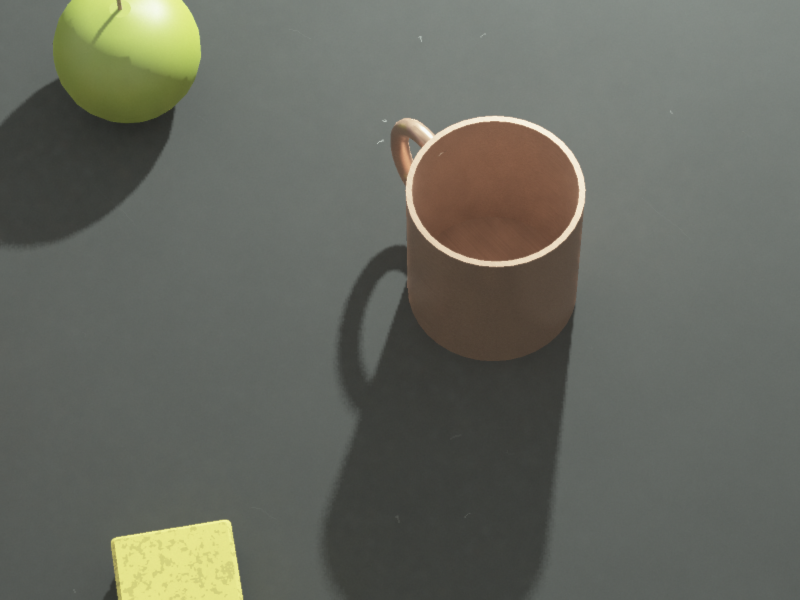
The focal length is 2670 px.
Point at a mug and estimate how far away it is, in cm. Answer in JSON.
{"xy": [495, 217], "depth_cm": 144.8}
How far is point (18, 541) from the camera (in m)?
1.357
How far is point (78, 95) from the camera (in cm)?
145.0
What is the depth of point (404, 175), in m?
1.428
